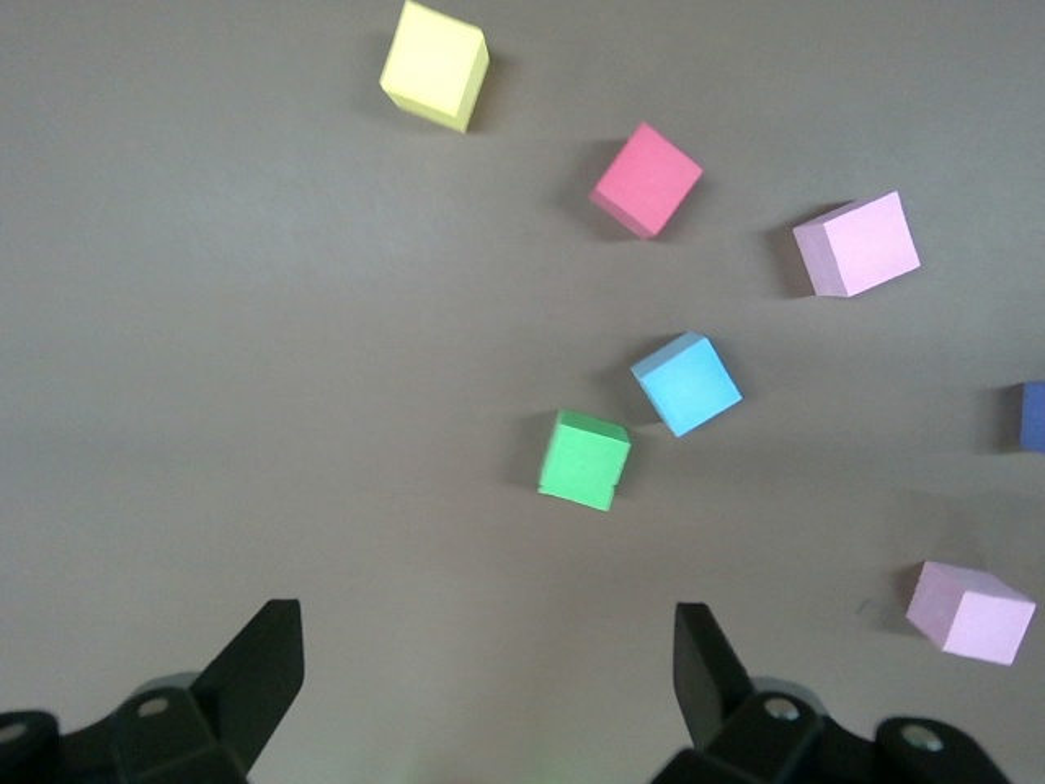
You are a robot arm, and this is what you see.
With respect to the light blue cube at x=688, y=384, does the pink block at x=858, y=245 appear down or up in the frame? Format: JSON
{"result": "up"}
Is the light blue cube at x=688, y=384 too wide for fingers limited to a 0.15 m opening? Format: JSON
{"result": false}
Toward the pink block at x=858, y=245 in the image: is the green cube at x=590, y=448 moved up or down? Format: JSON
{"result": "up"}
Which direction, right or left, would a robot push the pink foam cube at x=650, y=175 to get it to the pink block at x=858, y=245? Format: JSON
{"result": "right"}
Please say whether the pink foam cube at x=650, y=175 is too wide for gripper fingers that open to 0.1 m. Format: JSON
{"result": false}
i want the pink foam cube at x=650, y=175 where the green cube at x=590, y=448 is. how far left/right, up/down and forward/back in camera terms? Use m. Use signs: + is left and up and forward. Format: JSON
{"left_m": 0.042, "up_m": -0.210, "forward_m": 0.040}
